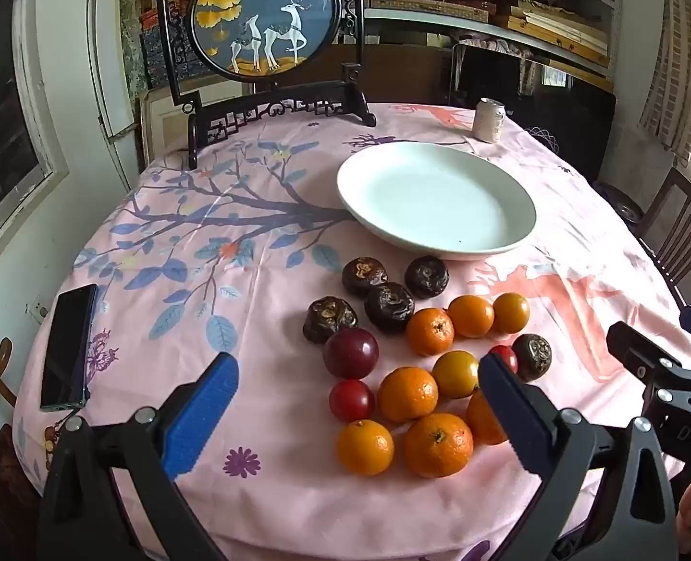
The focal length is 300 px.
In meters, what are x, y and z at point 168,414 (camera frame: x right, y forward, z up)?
(-0.050, 0.066, -0.038)

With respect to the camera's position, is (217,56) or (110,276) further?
(217,56)

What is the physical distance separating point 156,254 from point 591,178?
184.1 centimetres

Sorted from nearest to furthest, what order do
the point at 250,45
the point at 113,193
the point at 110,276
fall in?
1. the point at 110,276
2. the point at 250,45
3. the point at 113,193

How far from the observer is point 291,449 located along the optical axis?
0.176 meters

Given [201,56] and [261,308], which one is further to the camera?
[201,56]

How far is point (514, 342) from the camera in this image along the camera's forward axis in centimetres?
21.0

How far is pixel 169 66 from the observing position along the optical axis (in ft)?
1.177

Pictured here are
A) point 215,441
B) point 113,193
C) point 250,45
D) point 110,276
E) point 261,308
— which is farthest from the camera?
point 113,193

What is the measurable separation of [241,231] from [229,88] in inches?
44.34

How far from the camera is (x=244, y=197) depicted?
0.382 m

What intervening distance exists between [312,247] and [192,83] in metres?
1.301

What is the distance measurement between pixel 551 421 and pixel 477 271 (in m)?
0.239

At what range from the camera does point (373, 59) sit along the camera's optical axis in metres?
0.977

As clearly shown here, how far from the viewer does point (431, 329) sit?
209mm

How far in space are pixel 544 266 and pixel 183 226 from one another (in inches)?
17.65

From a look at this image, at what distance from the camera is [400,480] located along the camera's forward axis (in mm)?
158

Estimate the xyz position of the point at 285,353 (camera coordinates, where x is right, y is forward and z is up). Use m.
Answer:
(-0.048, 0.227, -0.059)

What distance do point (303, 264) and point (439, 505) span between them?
0.243 meters

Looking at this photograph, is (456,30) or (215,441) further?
(456,30)

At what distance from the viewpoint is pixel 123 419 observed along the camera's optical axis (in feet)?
0.574

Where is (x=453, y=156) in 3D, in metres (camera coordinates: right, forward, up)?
(0.166, 0.408, 0.191)

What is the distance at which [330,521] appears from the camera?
13.8 centimetres
